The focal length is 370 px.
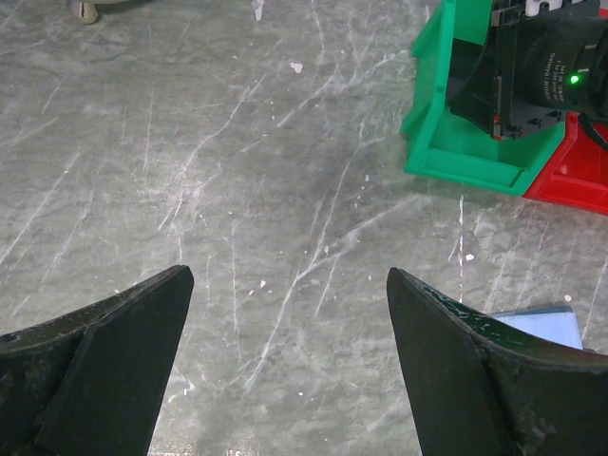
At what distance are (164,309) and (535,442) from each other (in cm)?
11.2

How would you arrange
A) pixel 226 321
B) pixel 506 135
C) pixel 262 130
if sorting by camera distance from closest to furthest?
pixel 506 135 → pixel 226 321 → pixel 262 130

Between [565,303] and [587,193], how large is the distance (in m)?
0.11

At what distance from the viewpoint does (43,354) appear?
0.07 metres

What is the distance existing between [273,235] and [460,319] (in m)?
0.26

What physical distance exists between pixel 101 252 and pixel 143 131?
118 millimetres

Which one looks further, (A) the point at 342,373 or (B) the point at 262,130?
(B) the point at 262,130

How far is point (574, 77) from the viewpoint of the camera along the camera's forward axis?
0.23m

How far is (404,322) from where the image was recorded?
13.6 cm

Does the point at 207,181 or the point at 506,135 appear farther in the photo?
the point at 207,181

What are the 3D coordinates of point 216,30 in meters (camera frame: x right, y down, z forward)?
(-0.089, -0.204, 0.377)

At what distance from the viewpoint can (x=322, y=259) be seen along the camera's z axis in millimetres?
350

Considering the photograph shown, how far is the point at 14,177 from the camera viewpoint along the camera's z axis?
0.33m

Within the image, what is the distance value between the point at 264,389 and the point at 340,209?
17.7 cm

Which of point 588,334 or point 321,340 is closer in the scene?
point 321,340

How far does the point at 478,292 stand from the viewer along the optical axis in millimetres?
364

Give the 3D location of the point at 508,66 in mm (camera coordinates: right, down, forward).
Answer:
(144, -115, 258)

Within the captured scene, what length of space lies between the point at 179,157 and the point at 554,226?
1.274 ft

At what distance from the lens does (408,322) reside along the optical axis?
0.13m

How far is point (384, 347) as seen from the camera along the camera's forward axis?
34.3 cm

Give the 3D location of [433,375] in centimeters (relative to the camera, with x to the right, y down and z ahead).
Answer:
(3.8, 4.2, 10.6)

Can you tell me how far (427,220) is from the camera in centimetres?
37.0

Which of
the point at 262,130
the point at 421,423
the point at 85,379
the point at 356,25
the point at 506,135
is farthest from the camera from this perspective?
the point at 356,25
